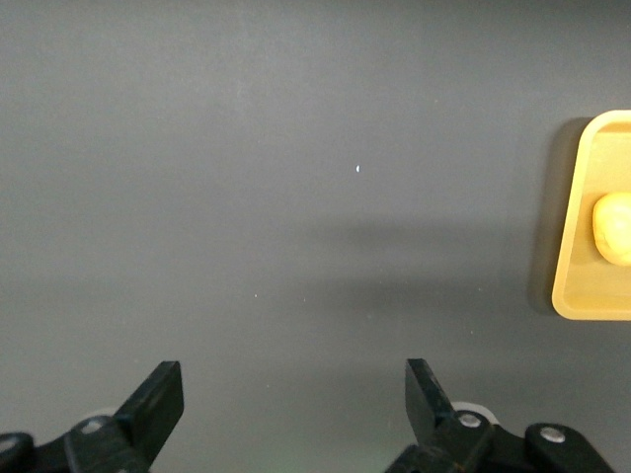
How far away does the spot at pixel column 44, row 384 sit from the point where this was shot?
572 mm

How far away does the potato located at column 615, row 226 sit from the point where this was shot?
447 mm

How far away does the spot at pixel column 192, row 370 sit from the point where this was shot?
562 mm

How far away does the spot at pixel column 201, row 433 sit from the point where this was shot?
591 mm

How far away does the spot at pixel column 273, row 372 sit from the point where this was shot?
560 mm

How far away does the spot at pixel column 549, row 57 sit from the point where this was shot?
446 mm

Could you estimate how far the spot at pixel column 584, row 390 is from the camera?
559 mm

Depth to the spot at pixel column 63, row 44, please.
453 mm

